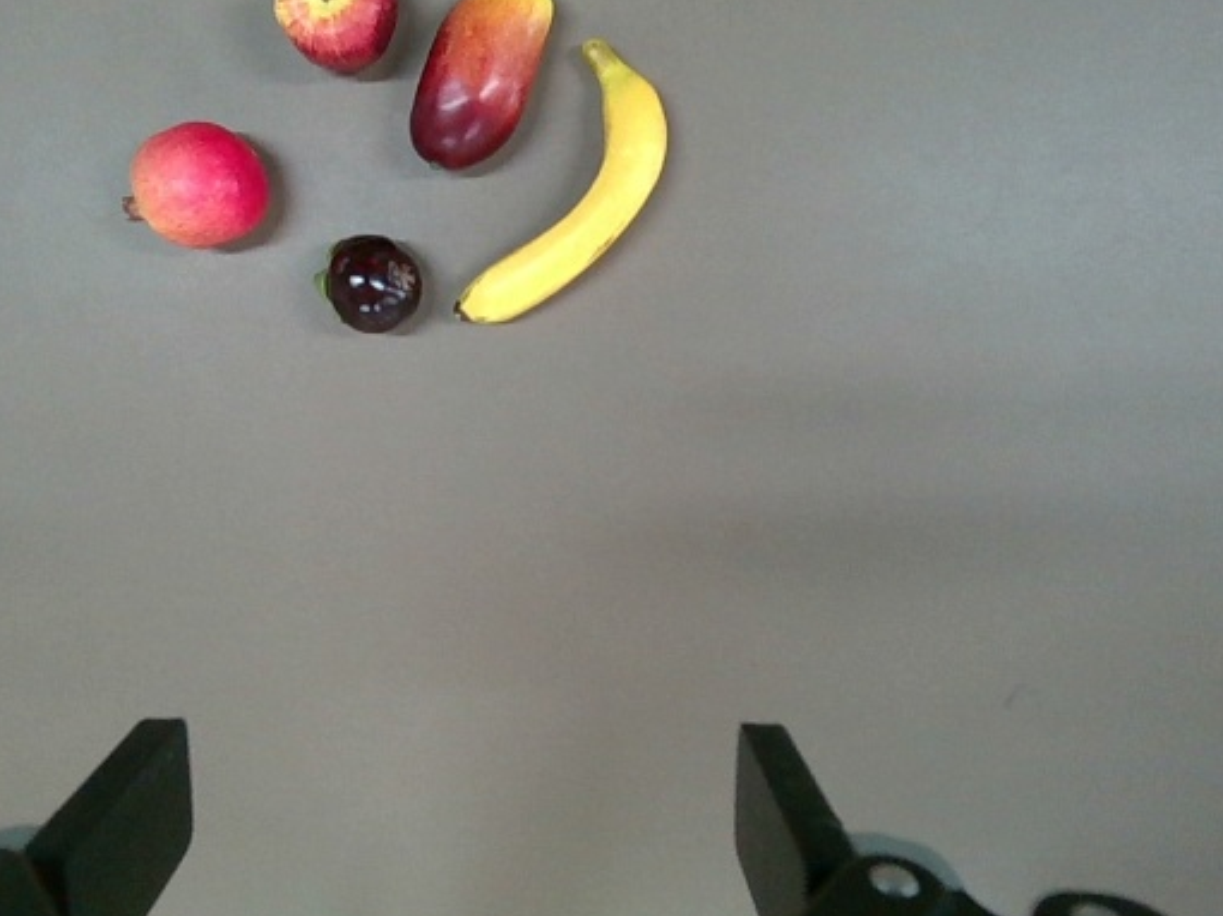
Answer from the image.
Going from the apple at (334, 1) to the small dark round fruit at (372, 279), what are the camera-frame left/right, up/down and forward/back distances?
17 mm to the right, then 154 mm down, then 37 mm forward
To end up at the banana at (552, 260), should the apple at (334, 1) be nudged left or right?
right
To get the plain pinkish-red round fruit at (195, 176) over to the banana at (552, 260), would it have to go right or left in the image?
right
if the fingers only open to 53 mm, is the plain pinkish-red round fruit at (195, 176) narrow enough for them? (Y/N)
N
The plain pinkish-red round fruit at (195, 176) is the goal: which vertical direction on screen gets the apple at (334, 1) there?
down
At a 30 mm opening, is the small dark round fruit at (372, 279) too wide for the gripper fingers? (Y/N)
Y
To get to the apple at (334, 1), does the banana at (552, 260) need to travel up or down in the frame?
up
